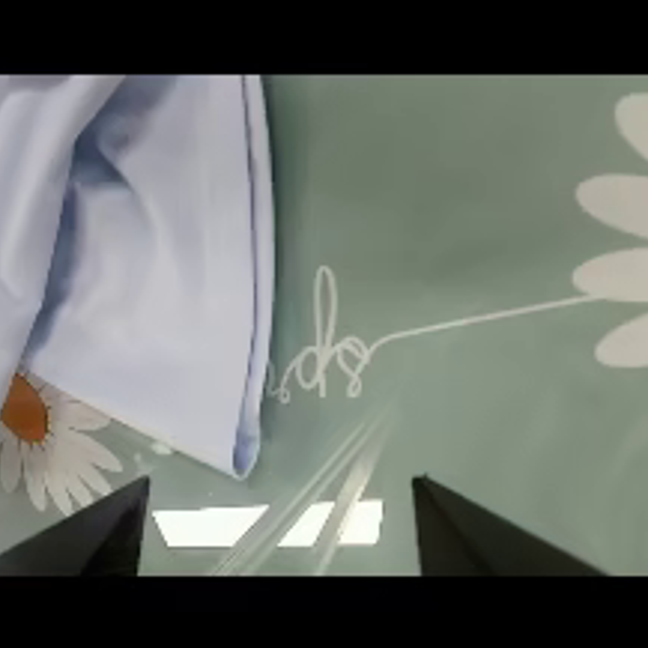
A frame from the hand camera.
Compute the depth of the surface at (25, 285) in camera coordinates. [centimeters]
It's roughly 29.6 centimetres from the lens.
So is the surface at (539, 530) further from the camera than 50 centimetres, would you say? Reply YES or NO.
NO
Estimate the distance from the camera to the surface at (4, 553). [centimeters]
It's about 13.5 centimetres away.
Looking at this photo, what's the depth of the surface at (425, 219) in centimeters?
Estimated at 21.0 centimetres.
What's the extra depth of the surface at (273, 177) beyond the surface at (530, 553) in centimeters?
It's 8.5 centimetres deeper.
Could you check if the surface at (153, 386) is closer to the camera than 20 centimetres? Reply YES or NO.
NO
